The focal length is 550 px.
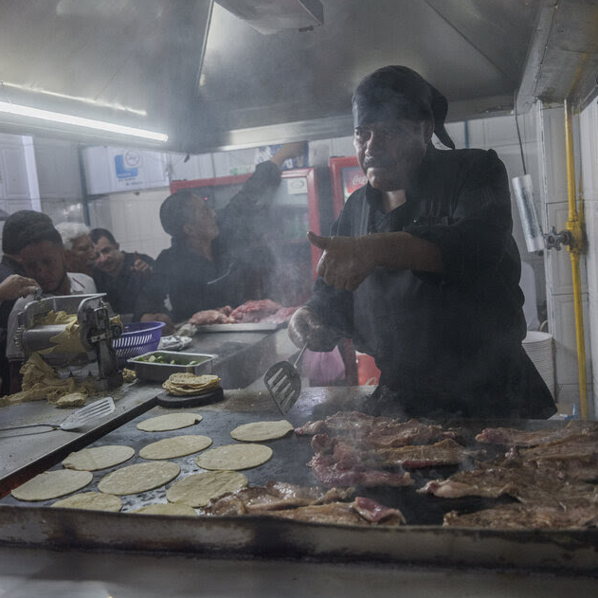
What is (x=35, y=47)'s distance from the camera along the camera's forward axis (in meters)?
2.92

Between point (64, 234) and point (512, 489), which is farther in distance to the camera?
point (64, 234)

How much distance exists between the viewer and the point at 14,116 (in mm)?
2825

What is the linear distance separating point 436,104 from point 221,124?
101 inches

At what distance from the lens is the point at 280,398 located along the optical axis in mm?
2175

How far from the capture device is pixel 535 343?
3917mm

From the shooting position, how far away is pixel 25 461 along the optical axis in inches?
79.3

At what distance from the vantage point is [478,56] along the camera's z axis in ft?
12.1

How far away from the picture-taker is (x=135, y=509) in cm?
164

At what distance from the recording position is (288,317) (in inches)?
199

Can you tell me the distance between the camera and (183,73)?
13.4 feet

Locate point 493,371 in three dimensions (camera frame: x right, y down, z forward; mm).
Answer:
(829, 307, 2361)

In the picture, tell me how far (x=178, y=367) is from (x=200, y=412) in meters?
0.47

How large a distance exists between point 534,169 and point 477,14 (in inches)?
101

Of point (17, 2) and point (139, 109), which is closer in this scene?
point (17, 2)

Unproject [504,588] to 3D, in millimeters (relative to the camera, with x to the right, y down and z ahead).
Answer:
(427, 603, 1149)

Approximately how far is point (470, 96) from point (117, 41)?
242 cm

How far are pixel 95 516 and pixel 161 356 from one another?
177cm

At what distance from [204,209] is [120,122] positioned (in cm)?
183

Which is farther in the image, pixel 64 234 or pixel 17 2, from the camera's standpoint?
pixel 64 234

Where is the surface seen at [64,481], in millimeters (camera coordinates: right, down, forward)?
(-785, 613, 1852)

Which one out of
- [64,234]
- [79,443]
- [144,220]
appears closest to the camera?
[79,443]

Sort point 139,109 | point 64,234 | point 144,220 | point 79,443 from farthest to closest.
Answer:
point 144,220
point 64,234
point 139,109
point 79,443
